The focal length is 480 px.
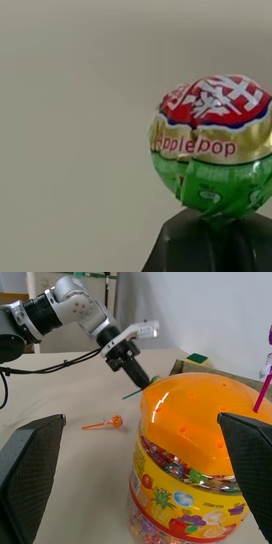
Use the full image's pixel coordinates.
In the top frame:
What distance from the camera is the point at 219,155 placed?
8.1 centimetres

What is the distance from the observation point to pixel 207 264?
0.238 feet

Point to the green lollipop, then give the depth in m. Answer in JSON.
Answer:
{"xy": [220, 147], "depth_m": 0.081}

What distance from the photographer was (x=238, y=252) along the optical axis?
0.077 m

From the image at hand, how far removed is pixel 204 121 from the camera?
83 mm

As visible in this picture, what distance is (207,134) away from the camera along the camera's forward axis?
82 millimetres

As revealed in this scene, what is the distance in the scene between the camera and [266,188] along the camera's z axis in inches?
3.25

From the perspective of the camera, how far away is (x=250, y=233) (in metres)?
0.080

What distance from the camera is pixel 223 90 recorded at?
0.286 feet
